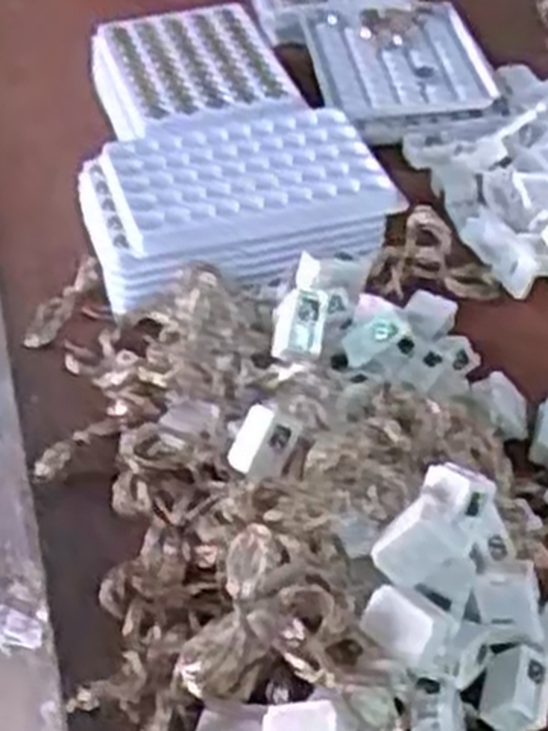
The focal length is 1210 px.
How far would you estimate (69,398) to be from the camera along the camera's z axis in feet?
1.676

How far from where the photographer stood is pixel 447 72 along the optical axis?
679 millimetres

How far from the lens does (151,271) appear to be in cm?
53.7

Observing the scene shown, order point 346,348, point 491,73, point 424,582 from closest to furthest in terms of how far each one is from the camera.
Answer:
point 424,582
point 346,348
point 491,73

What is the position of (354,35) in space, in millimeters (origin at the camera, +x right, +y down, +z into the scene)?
(47, -190, 713)

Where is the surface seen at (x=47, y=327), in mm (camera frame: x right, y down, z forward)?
(-101, -17, 552)

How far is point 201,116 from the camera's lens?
2.054 ft

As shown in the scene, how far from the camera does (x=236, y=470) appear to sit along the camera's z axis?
446 mm

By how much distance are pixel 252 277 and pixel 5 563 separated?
86.4 cm

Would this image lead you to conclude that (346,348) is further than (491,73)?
No

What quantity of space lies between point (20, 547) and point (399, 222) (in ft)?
2.839

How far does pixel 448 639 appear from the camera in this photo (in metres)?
0.365

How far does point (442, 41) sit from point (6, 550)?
81.4cm

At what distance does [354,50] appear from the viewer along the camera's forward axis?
2.320ft

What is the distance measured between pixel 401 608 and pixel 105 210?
28.2 cm

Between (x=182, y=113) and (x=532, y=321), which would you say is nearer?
(x=532, y=321)

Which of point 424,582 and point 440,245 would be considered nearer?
point 424,582

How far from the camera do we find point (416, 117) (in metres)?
0.655

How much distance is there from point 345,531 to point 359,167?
0.237 metres

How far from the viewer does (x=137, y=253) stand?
54.4 centimetres

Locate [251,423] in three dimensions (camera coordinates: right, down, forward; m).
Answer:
(-0.008, 0.021, 0.443)

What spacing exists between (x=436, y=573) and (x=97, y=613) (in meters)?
0.129

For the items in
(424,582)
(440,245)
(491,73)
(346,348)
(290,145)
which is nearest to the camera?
(424,582)
